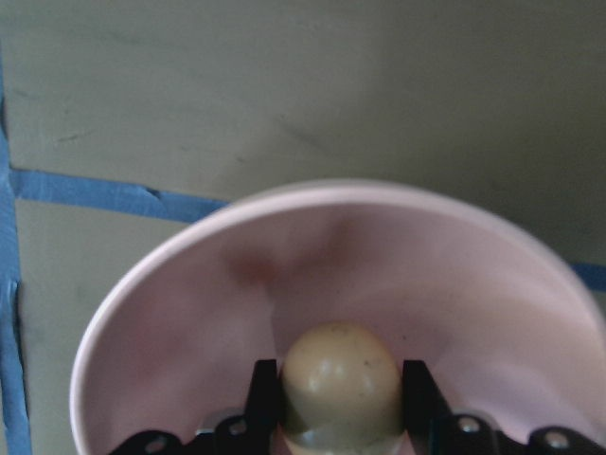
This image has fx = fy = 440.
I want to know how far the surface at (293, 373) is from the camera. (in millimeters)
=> 133
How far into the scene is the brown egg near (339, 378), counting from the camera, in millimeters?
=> 127
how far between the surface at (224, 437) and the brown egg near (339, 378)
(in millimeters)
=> 36
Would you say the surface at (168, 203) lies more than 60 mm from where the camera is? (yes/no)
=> Yes.
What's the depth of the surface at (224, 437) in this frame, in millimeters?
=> 108
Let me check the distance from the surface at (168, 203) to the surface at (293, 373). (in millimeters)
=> 67
